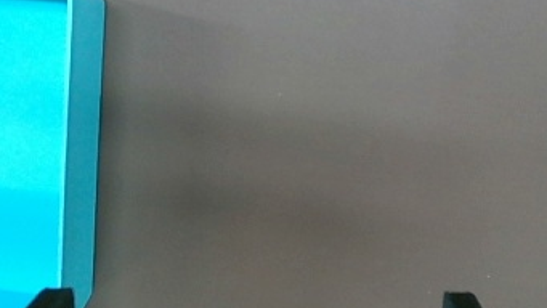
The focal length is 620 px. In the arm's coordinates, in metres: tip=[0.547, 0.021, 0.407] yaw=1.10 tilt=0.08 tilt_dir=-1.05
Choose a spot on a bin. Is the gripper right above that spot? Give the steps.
Bin: pixel (80, 159)
Spot straight below the gripper: (308, 67)
Gap right in the picture ≈ -0.198 m
Gap up in the picture ≈ -0.068 m
Picture right, in the arm's axes = (cos(yaw), sin(yaw)) = (cos(1.10), sin(1.10)) = (0.454, 0.891)
Picture up, in the arm's axes = (-sin(yaw), cos(yaw)) = (-0.891, 0.454)
Move = gap right × picture right + gap up × picture up = -0.198 × (0.454, 0.891) + (-0.068) × (-0.891, 0.454) = (-0.029, -0.207) m
Target = tip + move = (0.547, 0.021) + (-0.029, -0.207) = (0.518, -0.186) m
Distance to move = √((-0.029)² + (-0.207)²) = 0.209 m
Lined up (within 0.02 m)? 0.209 ≥ 0.02, so no
